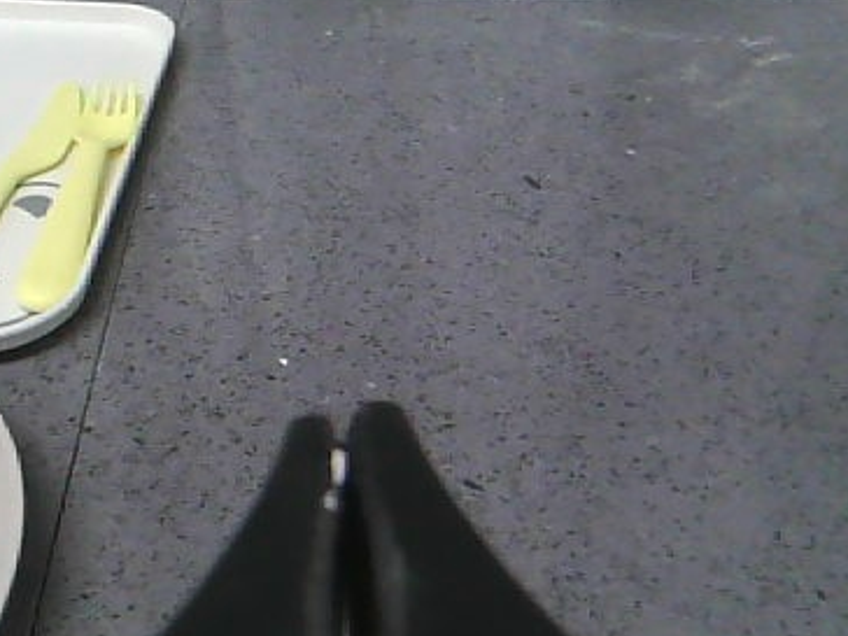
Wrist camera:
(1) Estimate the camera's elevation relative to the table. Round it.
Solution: Around 27 centimetres.
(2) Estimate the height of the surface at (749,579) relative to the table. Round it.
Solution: Around 0 centimetres.
